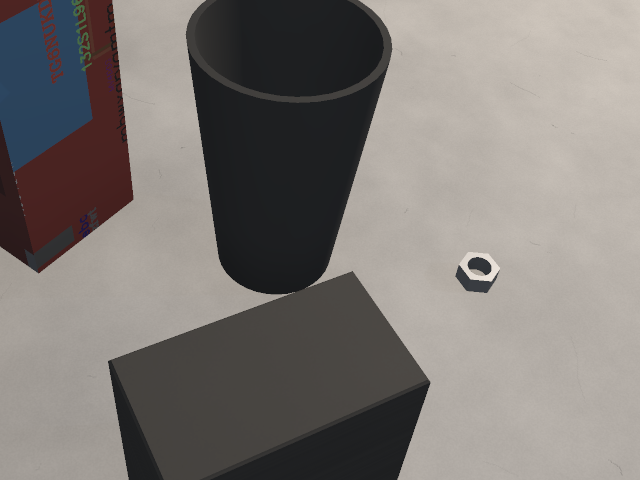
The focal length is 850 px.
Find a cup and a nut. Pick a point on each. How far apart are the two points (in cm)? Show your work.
Cup: at (283, 141), depth: about 28.9 cm
Nut: at (481, 265), depth: about 38.3 cm
Gap in the image plane: about 9.6 cm
Depth gap = 38.3 - 28.9 = 9.4 cm
Straight-line distance = sqrt(gap in the image plane^2 + depth gap^2) = sqrt(9.6^2 + 9.4^2) = 13.4 cm
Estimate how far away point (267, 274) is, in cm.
35.4
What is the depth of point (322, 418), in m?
0.232
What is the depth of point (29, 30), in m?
0.289
